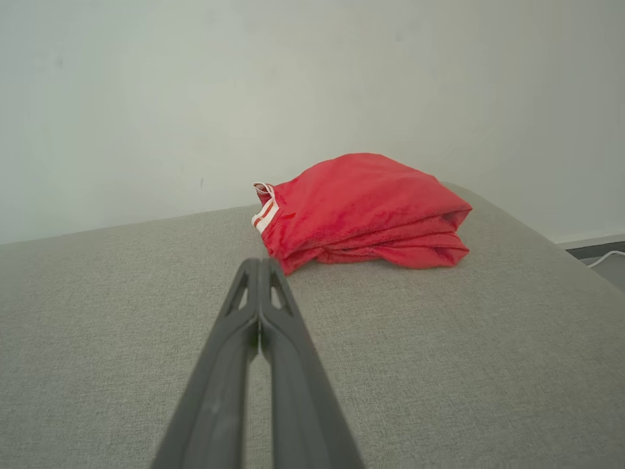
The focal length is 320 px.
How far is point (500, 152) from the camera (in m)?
0.639
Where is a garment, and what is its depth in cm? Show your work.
Position in the image: (362, 212)
Edge pixels: (254, 217), (471, 207)
Size in the image = √((471 − 254)² + (217 − 207)²) = 217 px
Physical size ≈ 21.0 cm
Distance from the camera = focal length × physical size / size in the image = 320 × 21.0 / 217 = 31.0 cm
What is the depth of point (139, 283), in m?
0.334
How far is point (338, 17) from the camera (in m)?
0.508
